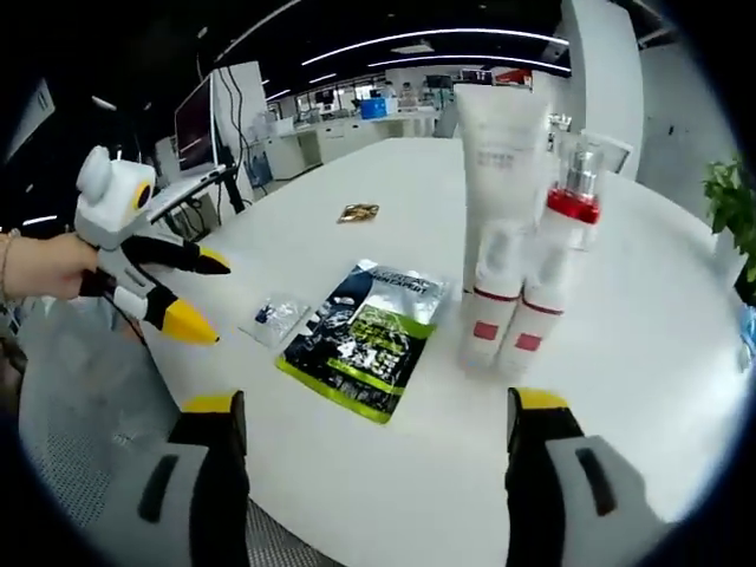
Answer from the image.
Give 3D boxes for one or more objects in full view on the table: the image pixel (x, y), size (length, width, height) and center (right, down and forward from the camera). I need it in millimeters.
1. white squeeze tube: [500, 272]; [27, 15, 117]; [68, 21, 141] mm

